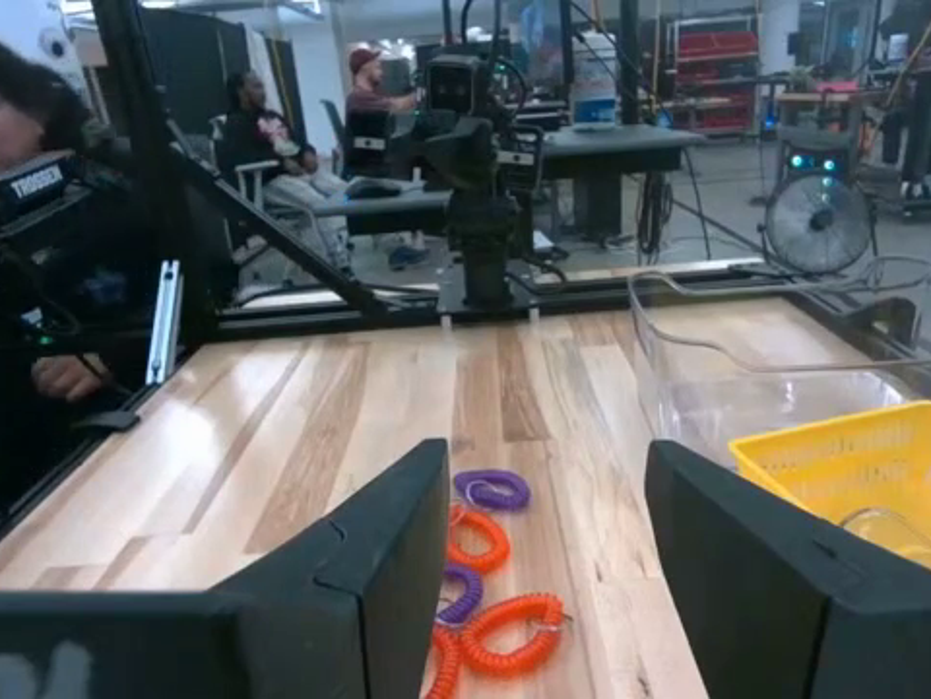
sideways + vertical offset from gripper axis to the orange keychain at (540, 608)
To center the orange keychain at (540, 608) on the tool axis, the gripper moves 1.8cm to the right and 19.7cm down.
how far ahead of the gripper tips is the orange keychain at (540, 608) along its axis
Close to 17.9cm.
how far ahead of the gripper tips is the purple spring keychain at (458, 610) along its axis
Close to 18.0cm.
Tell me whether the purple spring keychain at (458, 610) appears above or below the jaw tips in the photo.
In the photo, the purple spring keychain at (458, 610) is below the jaw tips.
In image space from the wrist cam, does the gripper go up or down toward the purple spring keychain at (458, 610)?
That's a move down.
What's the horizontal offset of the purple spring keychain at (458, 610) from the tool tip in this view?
For the purple spring keychain at (458, 610): 2.7cm to the left.
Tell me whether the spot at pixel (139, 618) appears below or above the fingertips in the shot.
The spot at pixel (139, 618) appears below the fingertips in the shot.
